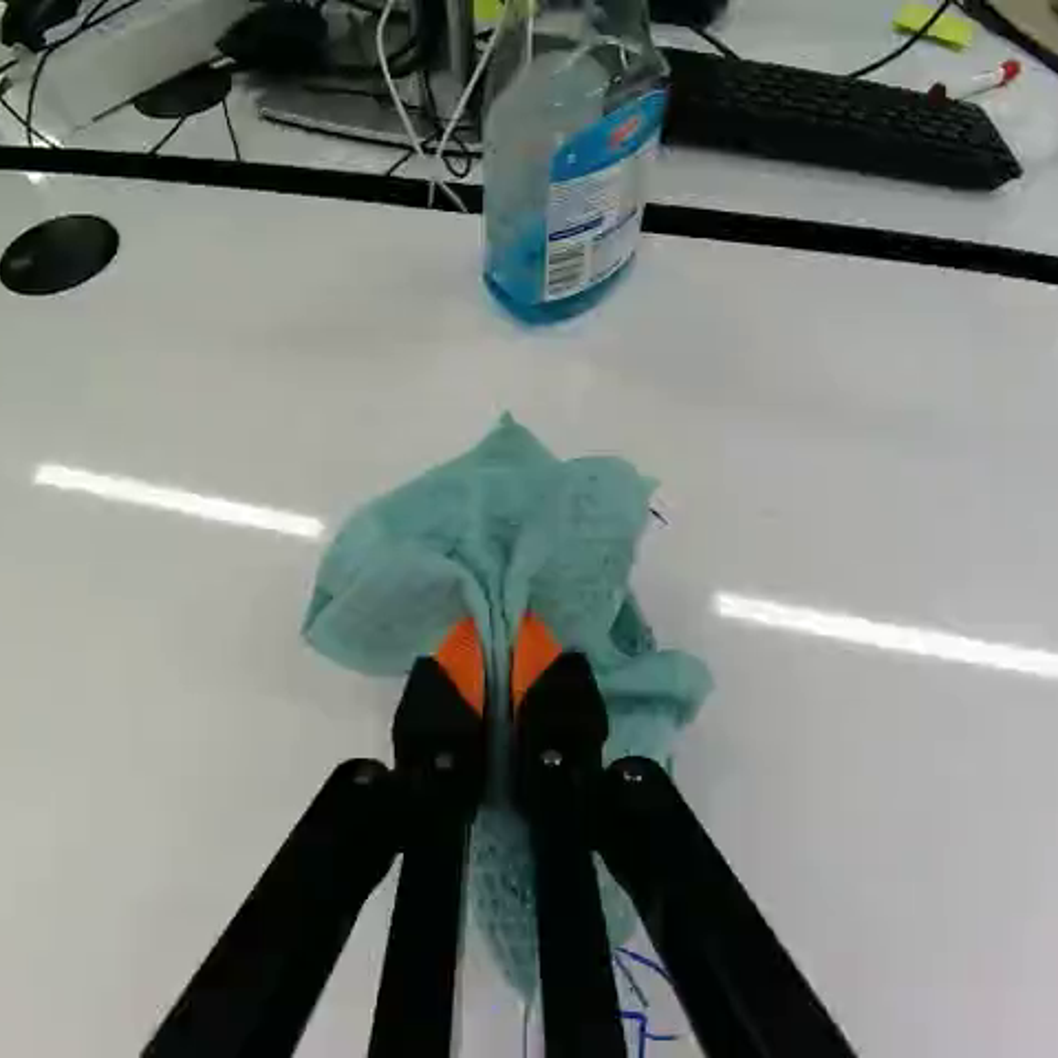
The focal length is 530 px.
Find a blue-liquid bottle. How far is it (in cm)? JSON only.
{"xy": [574, 186], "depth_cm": 28.2}
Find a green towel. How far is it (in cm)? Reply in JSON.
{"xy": [541, 519], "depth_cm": 15.6}
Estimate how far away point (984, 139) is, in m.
0.410
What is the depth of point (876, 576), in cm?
28.5
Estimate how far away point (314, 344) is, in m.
0.354
